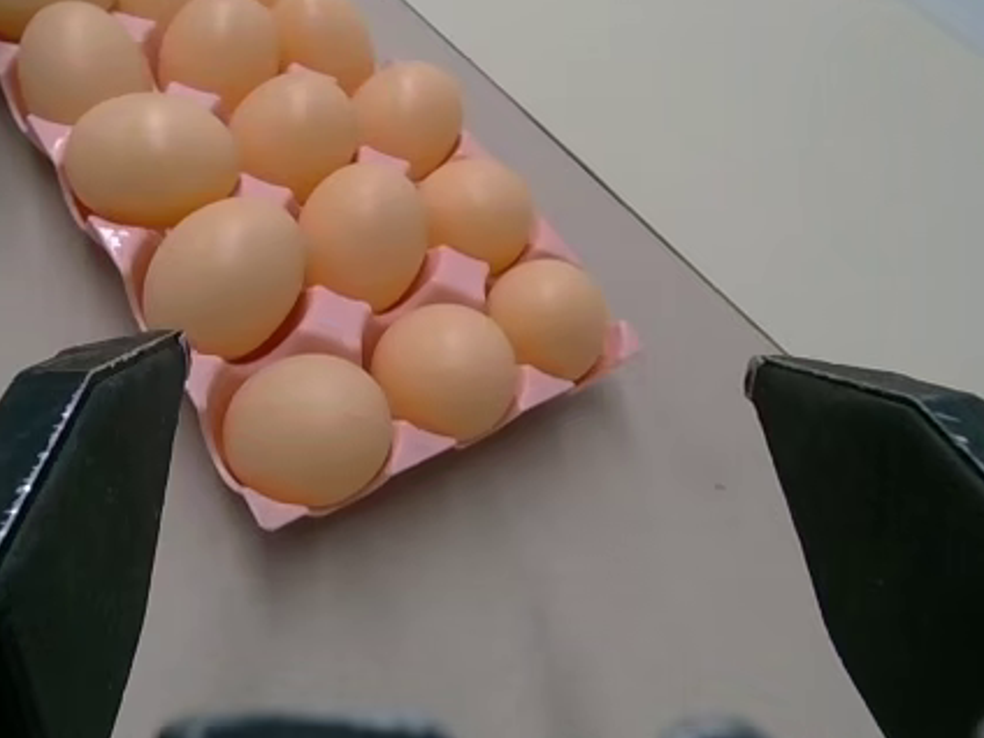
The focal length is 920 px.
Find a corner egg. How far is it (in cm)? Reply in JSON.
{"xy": [82, 61], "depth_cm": 29.0}
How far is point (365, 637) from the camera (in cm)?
22.8
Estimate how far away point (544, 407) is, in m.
0.298
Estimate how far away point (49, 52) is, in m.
0.287
